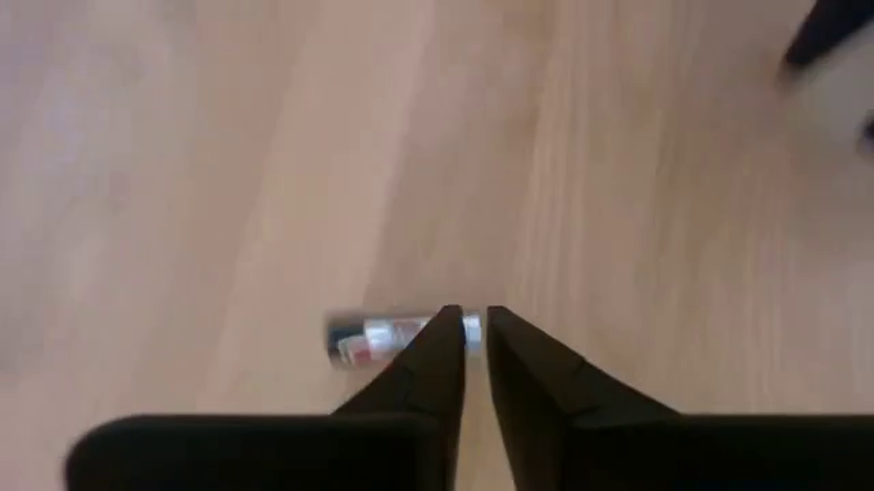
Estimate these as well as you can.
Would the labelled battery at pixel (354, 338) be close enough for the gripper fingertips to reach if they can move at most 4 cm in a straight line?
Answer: Nope
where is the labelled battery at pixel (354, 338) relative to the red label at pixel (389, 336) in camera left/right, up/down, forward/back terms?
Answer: Left 1.2 cm, then down 0.1 cm, then back 0.0 cm
